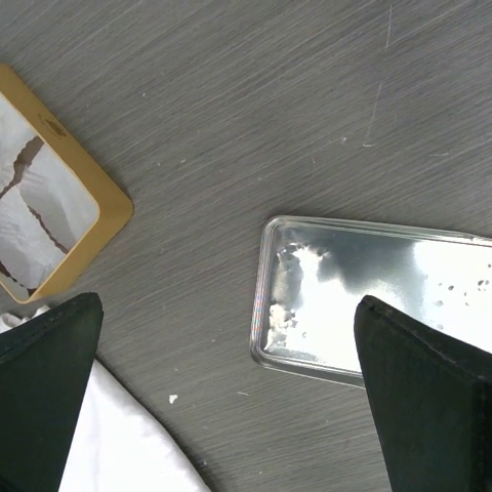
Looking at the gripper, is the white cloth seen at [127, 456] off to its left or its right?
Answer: From what I can see, left.
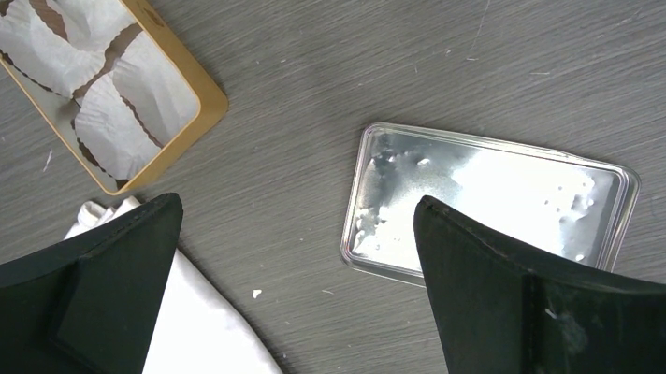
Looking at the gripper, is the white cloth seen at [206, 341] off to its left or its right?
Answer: From what I can see, left.
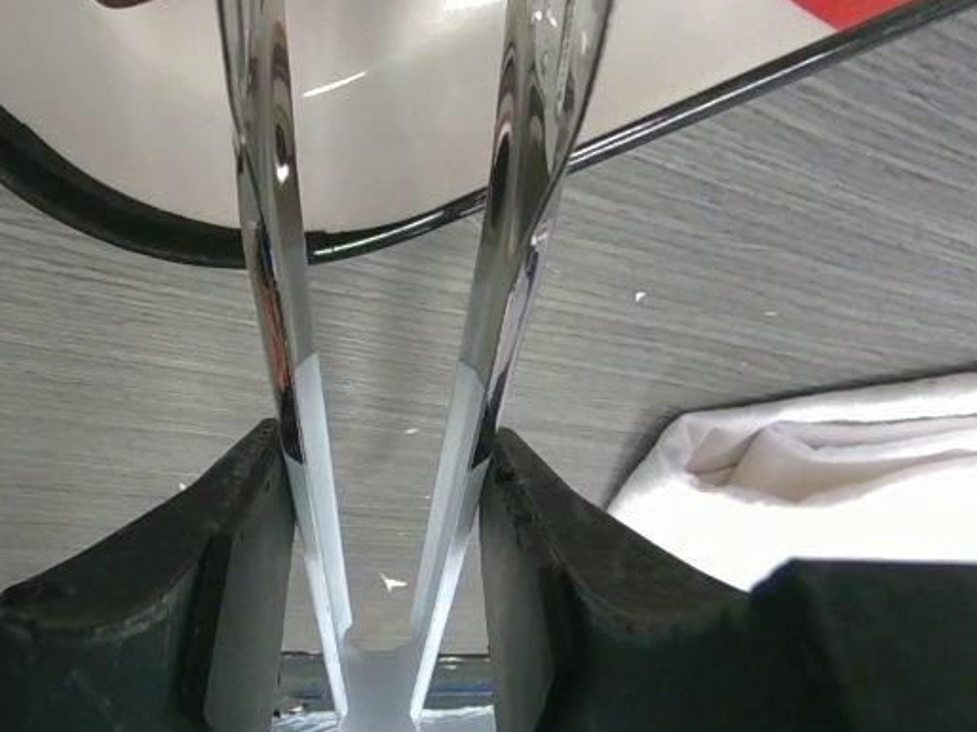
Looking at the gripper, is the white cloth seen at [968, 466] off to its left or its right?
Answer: From what I can see, right.
